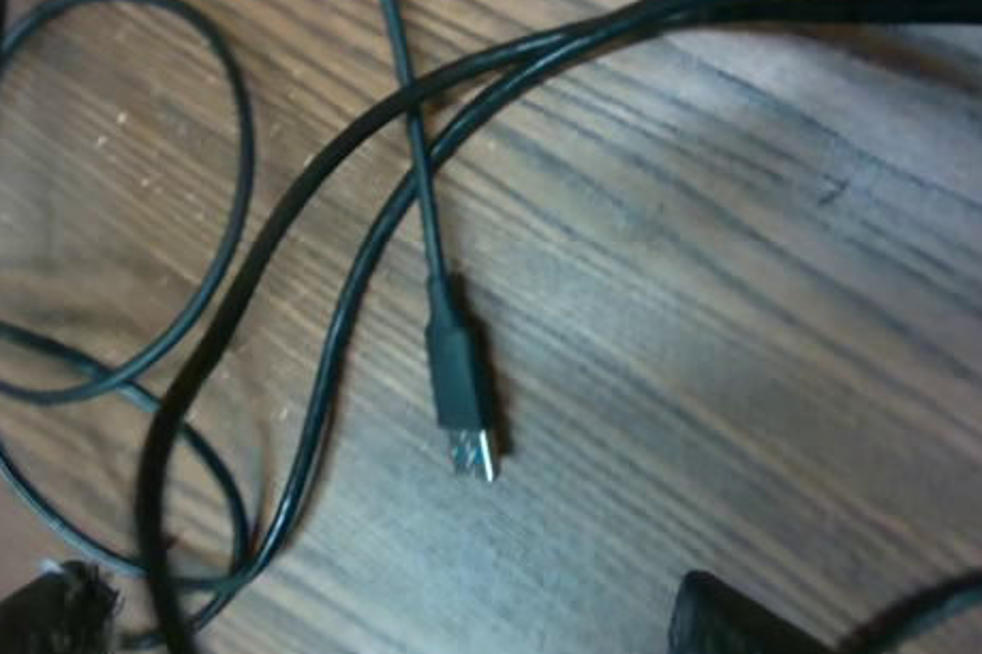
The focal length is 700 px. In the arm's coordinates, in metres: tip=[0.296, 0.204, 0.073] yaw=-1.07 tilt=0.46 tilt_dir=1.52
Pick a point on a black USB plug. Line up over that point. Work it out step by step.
Black USB plug: at (461, 377)
Where the gripper would land: (530, 434)
Error right in the image ≈ -0.015 m
Error up in the image ≈ 0.015 m
Image right, in the arm's axes = (cos(yaw), sin(yaw)) = (cos(-1.07), sin(-1.07)) = (0.480, -0.877)
Image up, in the arm's axes = (-sin(yaw), cos(yaw)) = (0.877, 0.480)
Move = error right × image right + error up × image up = -0.015 × (0.480, -0.877) + 0.015 × (0.877, 0.480) = (0.006, 0.020) m
Goal = tip + move = (0.296, 0.204) + (0.006, 0.020) = (0.302, 0.224) m
Length of the move = √(0.006² + 0.020²) = 0.021 m
Lined up before moving (within 0.02 m)? 0.021 ≥ 0.02, so no
